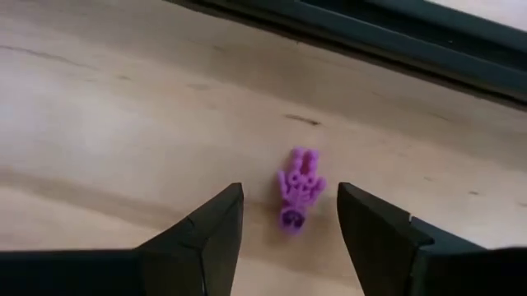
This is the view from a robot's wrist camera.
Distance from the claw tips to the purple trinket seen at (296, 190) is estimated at 0.4 cm.
